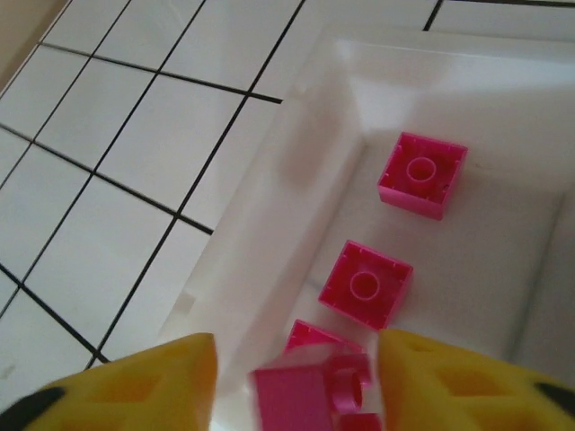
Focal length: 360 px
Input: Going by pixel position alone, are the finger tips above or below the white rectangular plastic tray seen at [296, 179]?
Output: Below
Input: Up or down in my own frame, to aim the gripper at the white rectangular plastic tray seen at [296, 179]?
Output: Up
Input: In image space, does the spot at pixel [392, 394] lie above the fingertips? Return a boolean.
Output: False
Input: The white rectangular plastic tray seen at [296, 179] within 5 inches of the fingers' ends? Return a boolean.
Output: True
